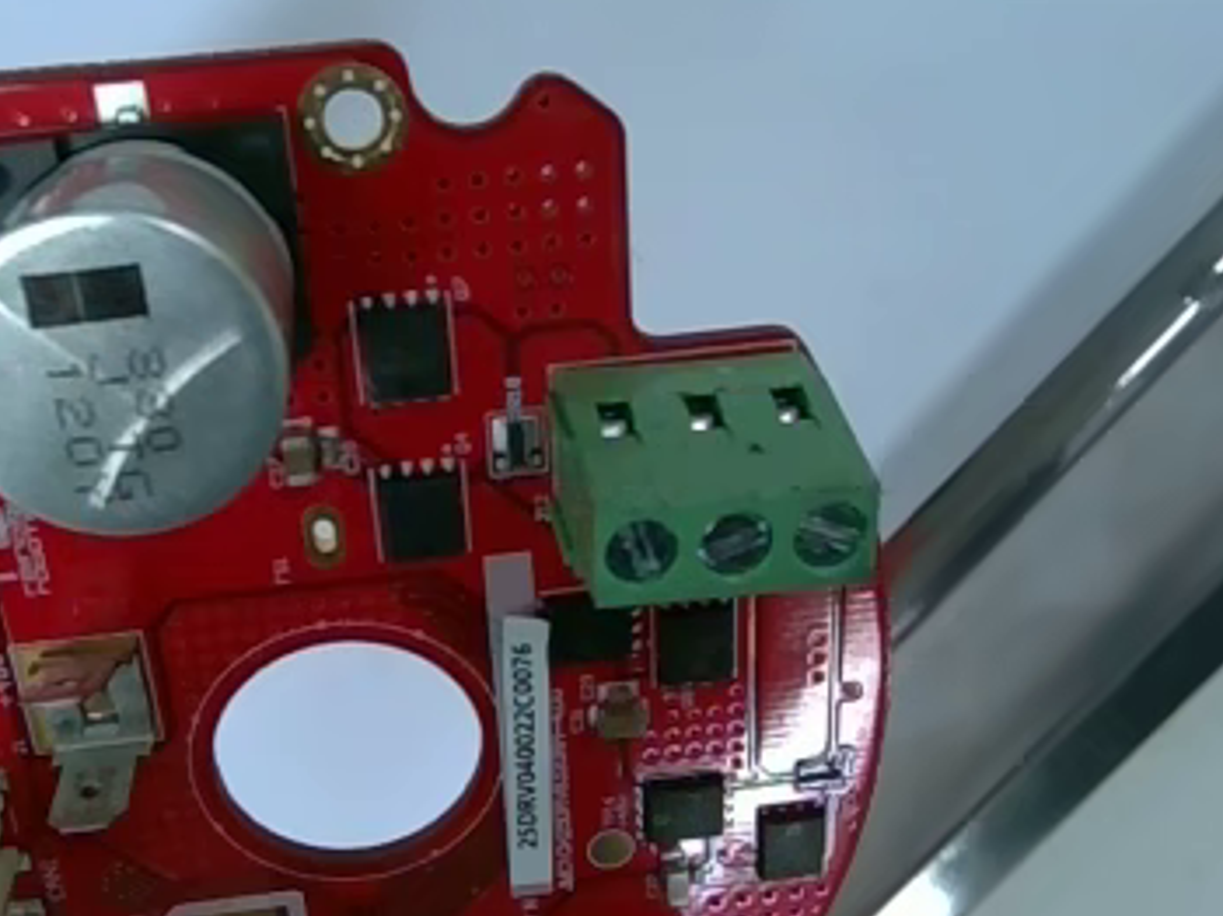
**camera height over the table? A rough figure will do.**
153 mm

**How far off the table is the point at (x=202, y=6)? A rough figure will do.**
0 mm

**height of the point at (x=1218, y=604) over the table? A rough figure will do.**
30 mm

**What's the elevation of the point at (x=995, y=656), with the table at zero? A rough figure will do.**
18 mm

